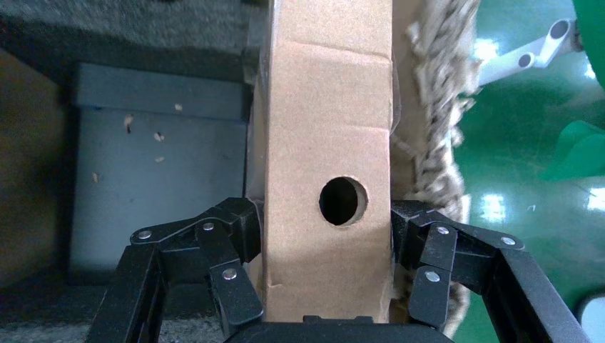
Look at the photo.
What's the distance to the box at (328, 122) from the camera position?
4.8 in

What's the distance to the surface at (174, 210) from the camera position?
13.5 in

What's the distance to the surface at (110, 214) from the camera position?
12.9 in

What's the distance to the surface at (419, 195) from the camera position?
5.7 in

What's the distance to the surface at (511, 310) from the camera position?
3.6 in

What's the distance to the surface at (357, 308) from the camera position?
4.8 in

